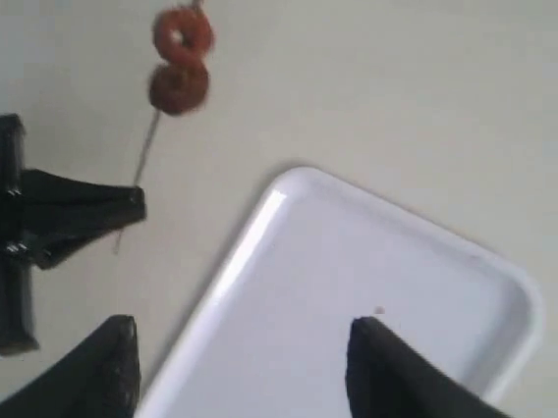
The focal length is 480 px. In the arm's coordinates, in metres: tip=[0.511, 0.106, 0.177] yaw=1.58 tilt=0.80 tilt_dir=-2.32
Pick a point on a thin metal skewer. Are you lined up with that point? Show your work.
Thin metal skewer: pixel (152, 128)
Where the gripper would land if lowered straight down: (442, 322)
Offset right in the picture: about -0.262 m
Offset up in the picture: about 0.171 m
Picture right, in the arm's axes = (cos(yaw), sin(yaw)) = (cos(1.58), sin(1.58)) = (-0.009, 1.000)
Picture up, in the arm's axes = (-sin(yaw), cos(yaw)) = (-1.000, -0.009)
Move = offset right * picture right + offset up * picture up = -0.262 * (-0.009, 1.000) + 0.171 * (-1.000, -0.009) = (-0.169, -0.264) m
New position = tip + move = (0.511, 0.106) + (-0.169, -0.264) = (0.342, -0.158) m
Distance to move = sqrt((-0.169)^2 + (-0.264)^2) = 0.313 m
Lined up (within 0.02 m)? 0.313 >= 0.02, so no
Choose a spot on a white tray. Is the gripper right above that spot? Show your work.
White tray: pixel (325, 255)
Where the gripper would land if lowered straight down: (442, 322)
Offset right in the picture: about -0.074 m
Offset up in the picture: about 0.041 m
Picture right, in the arm's axes = (cos(yaw), sin(yaw)) = (cos(1.58), sin(1.58)) = (-0.009, 1.000)
Picture up, in the arm's axes = (-sin(yaw), cos(yaw)) = (-1.000, -0.009)
Move = offset right * picture right + offset up * picture up = -0.074 * (-0.009, 1.000) + 0.041 * (-1.000, -0.009) = (-0.040, -0.074) m
New position = tip + move = (0.511, 0.106) + (-0.040, -0.074) = (0.471, 0.032) m
Distance to move = sqrt((-0.040)^2 + (-0.074)^2) = 0.084 m
Lined up (within 0.02 m)? 0.084 >= 0.02, so no
